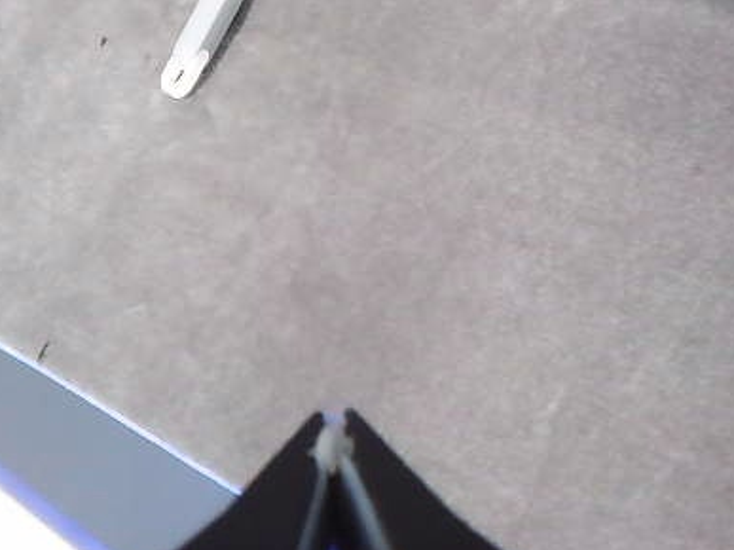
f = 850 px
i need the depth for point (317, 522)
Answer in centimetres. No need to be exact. 10
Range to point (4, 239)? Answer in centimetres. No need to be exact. 41
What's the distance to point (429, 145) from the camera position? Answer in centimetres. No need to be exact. 33
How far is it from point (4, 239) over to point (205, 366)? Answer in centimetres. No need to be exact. 14
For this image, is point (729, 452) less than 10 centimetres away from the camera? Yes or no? No.
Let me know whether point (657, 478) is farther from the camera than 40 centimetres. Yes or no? No.
